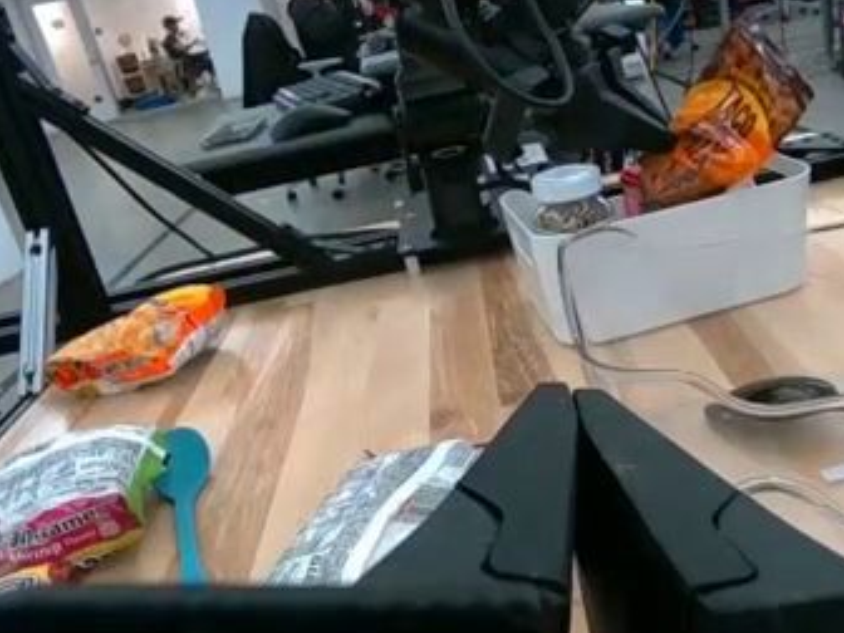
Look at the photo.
Which sits closer to the frame's left border: the jar or the packet at (x=131, y=352)? -> the packet
If a person described the packet at (x=131, y=352) as being to the left of the jar here, did they make an error? -> no
